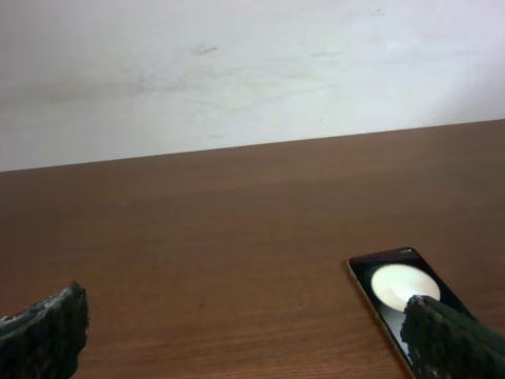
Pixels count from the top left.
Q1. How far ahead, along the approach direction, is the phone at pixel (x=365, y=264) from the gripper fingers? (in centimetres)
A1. 19.9

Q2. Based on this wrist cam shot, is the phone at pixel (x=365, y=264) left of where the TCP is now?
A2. Nope.

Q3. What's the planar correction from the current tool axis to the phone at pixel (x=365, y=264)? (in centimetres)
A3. right 11.1, down 14.2

